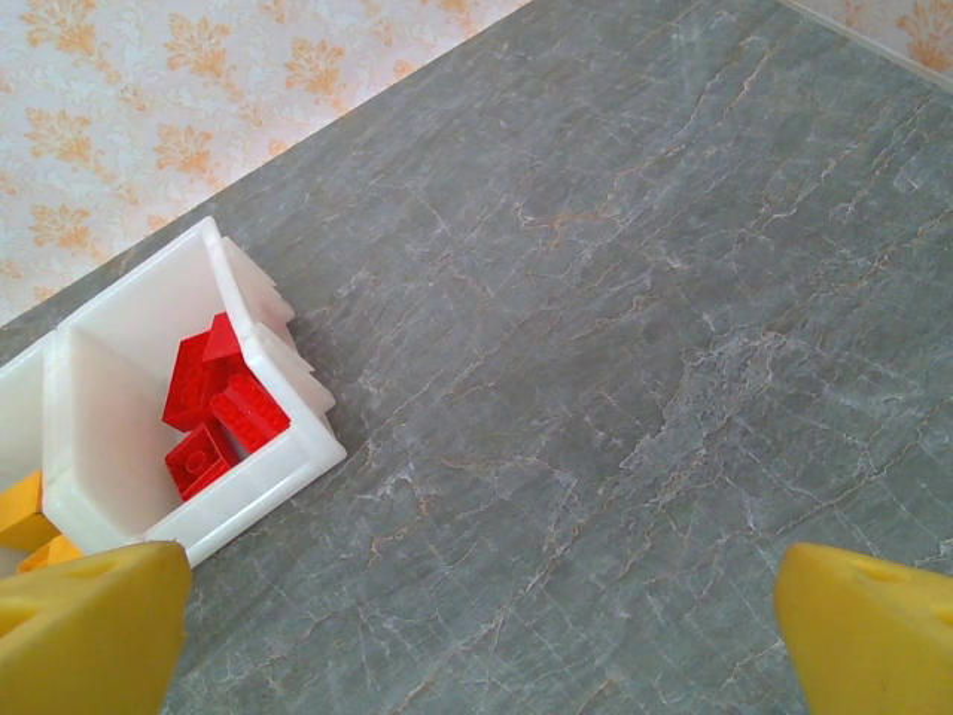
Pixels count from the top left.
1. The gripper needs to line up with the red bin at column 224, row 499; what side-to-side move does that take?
Left by 136 mm.
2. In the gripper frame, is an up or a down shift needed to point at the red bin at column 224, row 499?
Down.
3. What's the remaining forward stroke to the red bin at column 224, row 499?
~170 mm.
